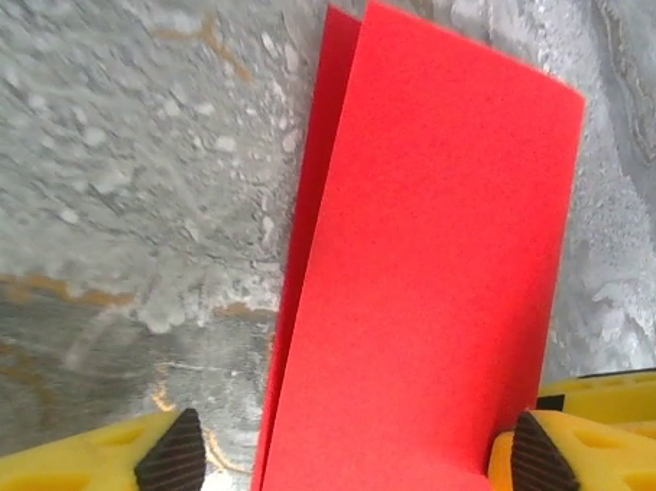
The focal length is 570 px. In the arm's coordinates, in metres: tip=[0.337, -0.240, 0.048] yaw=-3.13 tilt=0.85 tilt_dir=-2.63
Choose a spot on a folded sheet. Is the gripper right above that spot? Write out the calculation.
Folded sheet: pixel (429, 301)
Going straight down, the gripper lands at: (243, 390)
Offset right in the picture ≈ 0.045 m
Offset up in the picture ≈ 0.013 m
Picture right, in the arm's axes = (cos(yaw), sin(yaw)) = (cos(-3.13), sin(-3.13)) = (-1.000, -0.012)
Picture up, in the arm's axes = (-sin(yaw), cos(yaw)) = (0.012, -1.000)
Move = offset right × picture right + offset up × picture up = 0.045 × (-1.000, -0.012) + 0.013 × (0.012, -1.000) = (-0.045, -0.014) m
New position = tip + move = (0.337, -0.240) + (-0.045, -0.014) = (0.292, -0.254) m
Distance to move = √((-0.045)² + (-0.014)²) = 0.047 m
Lined up (within 0.02 m)? 0.047 ≥ 0.02, so no
